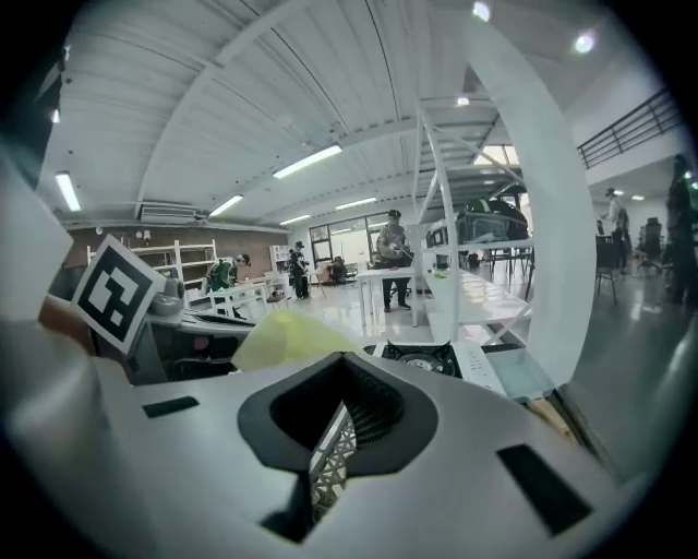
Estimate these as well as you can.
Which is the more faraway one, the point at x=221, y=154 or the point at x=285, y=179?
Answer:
The point at x=285, y=179
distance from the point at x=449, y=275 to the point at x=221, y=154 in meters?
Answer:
3.81 metres
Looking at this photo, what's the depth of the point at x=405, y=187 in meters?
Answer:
4.03 metres
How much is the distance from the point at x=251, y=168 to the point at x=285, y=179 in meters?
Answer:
0.84 metres
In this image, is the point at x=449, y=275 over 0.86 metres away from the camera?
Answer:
Yes
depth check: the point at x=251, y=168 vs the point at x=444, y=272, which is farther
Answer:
The point at x=251, y=168
